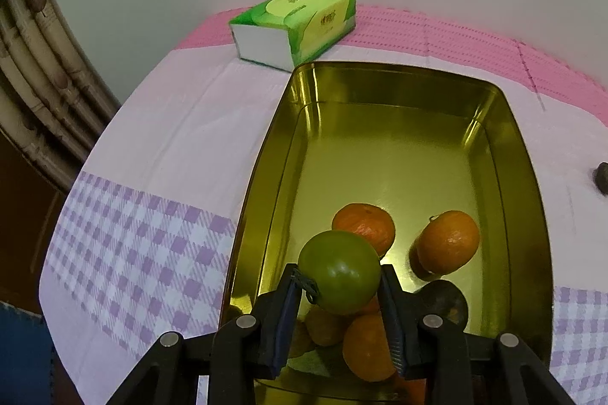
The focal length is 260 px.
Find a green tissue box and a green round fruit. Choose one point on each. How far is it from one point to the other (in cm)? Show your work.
Green tissue box: pixel (283, 32), depth ≈ 21.8 cm
Green round fruit: pixel (342, 263), depth ≈ 10.1 cm
Gap in the image plane ≈ 20.2 cm
Depth gap = 21.8 − 10.1 = 11.7 cm
Total distance = √(gap in the image plane² + depth gap²) = √(20.2² + 11.7²) = 23.3 cm
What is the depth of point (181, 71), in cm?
29.1
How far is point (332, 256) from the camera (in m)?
0.10
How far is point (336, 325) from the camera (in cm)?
13.5
